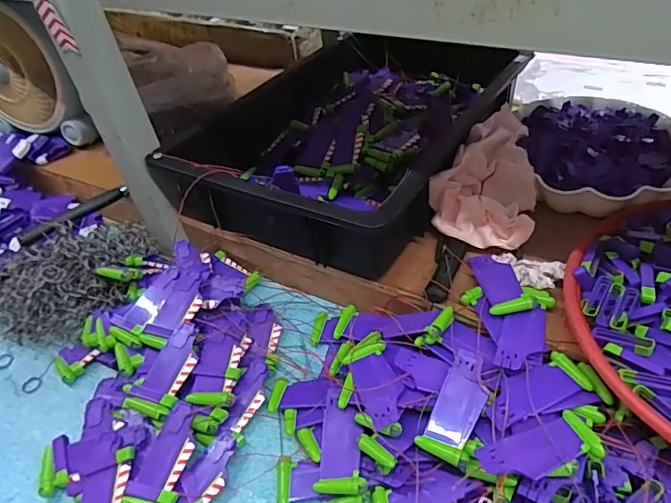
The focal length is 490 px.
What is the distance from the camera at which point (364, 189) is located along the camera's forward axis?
0.596m

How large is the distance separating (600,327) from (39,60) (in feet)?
2.675

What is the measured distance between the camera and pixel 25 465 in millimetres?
477

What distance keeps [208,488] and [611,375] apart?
33.9cm

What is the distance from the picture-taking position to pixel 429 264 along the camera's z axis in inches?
20.23

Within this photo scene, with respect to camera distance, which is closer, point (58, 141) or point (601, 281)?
point (601, 281)

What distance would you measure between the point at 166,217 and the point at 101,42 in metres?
0.217

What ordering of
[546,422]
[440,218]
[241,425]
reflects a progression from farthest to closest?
[440,218]
[241,425]
[546,422]

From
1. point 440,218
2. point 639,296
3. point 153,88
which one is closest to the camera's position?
point 639,296

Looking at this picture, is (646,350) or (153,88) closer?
(646,350)

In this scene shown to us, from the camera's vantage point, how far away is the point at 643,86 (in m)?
0.885

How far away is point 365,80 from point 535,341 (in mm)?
484

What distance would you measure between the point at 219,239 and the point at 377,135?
0.239 m

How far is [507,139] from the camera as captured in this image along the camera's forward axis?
0.539 m

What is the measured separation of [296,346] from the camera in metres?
0.526

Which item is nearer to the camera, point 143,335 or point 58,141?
point 143,335

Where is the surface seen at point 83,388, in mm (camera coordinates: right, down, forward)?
(-261, 143, 533)

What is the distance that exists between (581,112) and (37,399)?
71.7 cm

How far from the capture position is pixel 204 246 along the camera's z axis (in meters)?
0.618

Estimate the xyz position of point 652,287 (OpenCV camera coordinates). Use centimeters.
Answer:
(27.5, 3.1, 40.3)

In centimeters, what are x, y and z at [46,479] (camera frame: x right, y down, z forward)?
(-25.2, 20.0, 45.0)

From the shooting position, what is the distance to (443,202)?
1.684 ft

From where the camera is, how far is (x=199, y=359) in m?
0.490
